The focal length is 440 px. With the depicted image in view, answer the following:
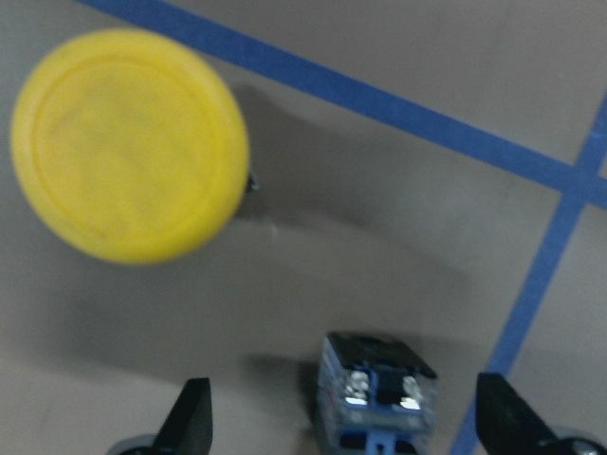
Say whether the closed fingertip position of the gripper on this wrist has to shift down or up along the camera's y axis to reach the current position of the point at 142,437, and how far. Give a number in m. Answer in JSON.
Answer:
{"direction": "down", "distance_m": 0.019}

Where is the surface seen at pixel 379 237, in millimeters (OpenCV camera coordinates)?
(26, 3, 156)

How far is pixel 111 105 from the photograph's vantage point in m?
0.070

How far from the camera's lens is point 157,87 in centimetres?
7.0

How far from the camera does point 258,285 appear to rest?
0.511 ft

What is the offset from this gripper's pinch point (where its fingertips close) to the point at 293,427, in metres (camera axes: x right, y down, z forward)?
(-0.017, 0.018, 0.006)

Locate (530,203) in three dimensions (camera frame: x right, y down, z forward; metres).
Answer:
(0.081, -0.009, 0.159)

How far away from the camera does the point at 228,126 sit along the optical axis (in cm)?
7.4

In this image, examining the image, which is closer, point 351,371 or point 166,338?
point 351,371

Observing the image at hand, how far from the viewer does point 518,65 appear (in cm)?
15.1

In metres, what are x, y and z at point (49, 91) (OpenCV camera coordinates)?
(-0.040, -0.022, 0.069)

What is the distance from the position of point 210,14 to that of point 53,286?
10.5 cm

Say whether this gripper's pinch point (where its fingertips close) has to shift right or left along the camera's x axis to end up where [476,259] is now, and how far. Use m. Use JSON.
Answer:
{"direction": "right", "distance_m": 0.050}

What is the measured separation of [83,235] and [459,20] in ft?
0.441

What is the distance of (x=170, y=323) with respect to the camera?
155 mm

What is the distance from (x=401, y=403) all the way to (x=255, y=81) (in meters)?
0.112

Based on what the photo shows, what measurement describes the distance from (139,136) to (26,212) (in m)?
0.099

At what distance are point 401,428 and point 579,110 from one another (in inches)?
4.90

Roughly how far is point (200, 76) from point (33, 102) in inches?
1.04

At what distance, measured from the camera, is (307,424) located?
16.6cm

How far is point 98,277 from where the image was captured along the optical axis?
5.93 inches

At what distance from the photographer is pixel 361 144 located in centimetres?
15.0

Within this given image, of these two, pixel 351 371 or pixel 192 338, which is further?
pixel 192 338

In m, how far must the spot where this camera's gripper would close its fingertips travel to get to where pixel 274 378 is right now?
0.024
